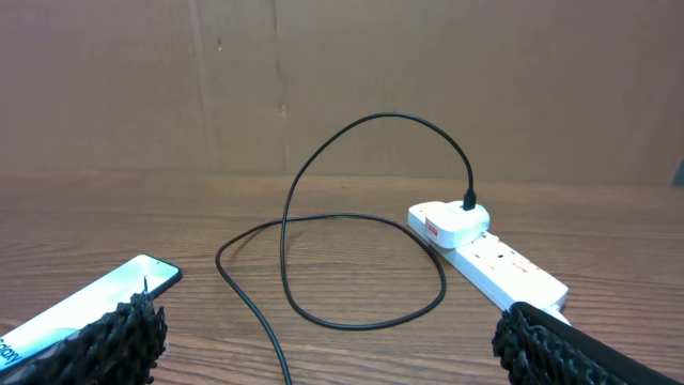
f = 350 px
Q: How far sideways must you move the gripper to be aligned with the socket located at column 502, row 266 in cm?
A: 16.7 right
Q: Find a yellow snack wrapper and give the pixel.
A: Not in this picture
